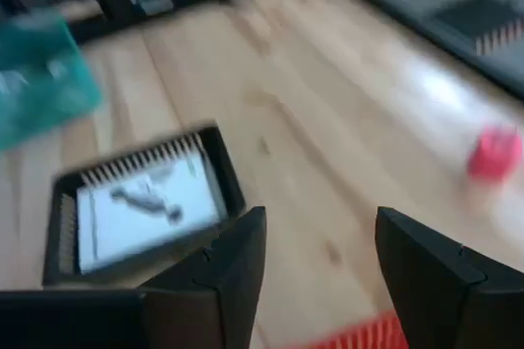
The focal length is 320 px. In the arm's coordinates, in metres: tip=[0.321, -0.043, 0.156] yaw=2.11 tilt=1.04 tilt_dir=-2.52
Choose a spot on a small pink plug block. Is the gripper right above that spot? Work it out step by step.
Small pink plug block: at (497, 155)
Spot straight below the gripper: (341, 332)
Gap right in the image ≈ 0.149 m
Gap up in the image ≈ 0.131 m
Image right, in the arm's axes = (cos(yaw), sin(yaw)) = (cos(2.11), sin(2.11)) = (-0.513, 0.858)
Image up, in the arm's axes = (-sin(yaw), cos(yaw)) = (-0.858, -0.513)
Move = gap right · image right + gap up · image up = 0.149 · (-0.513, 0.858) + 0.131 · (-0.858, -0.513) = (-0.189, 0.061) m
Goal = tip + move = (0.321, -0.043) + (-0.189, 0.061) = (0.132, 0.018) m
Distance to move = √((-0.189)² + 0.061²) = 0.199 m
Lined up (within 0.02 m)? 0.199 ≥ 0.02, so no
